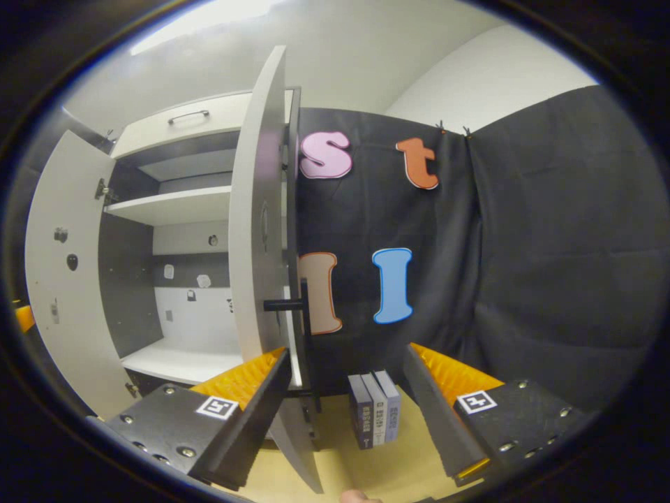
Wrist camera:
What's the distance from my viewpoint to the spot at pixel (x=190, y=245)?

24.5 in.

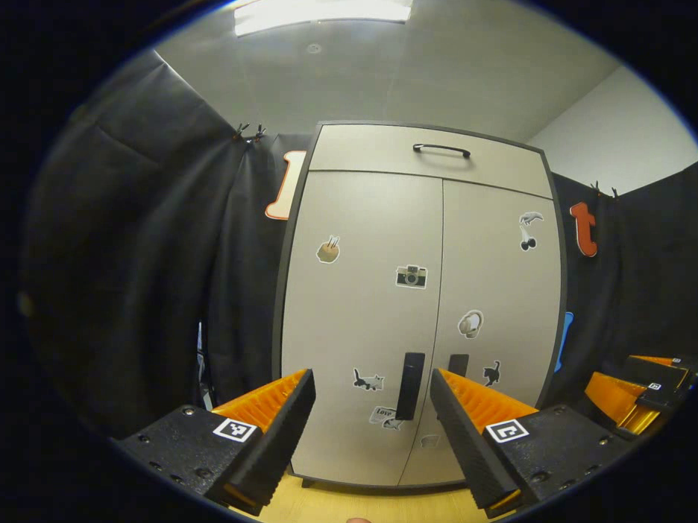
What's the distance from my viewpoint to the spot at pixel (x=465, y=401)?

3.7 in.

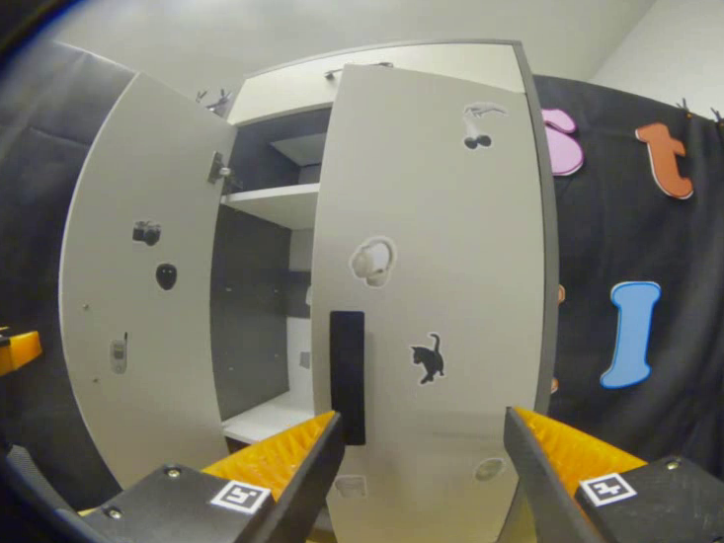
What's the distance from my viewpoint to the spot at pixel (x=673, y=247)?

19.8 in.

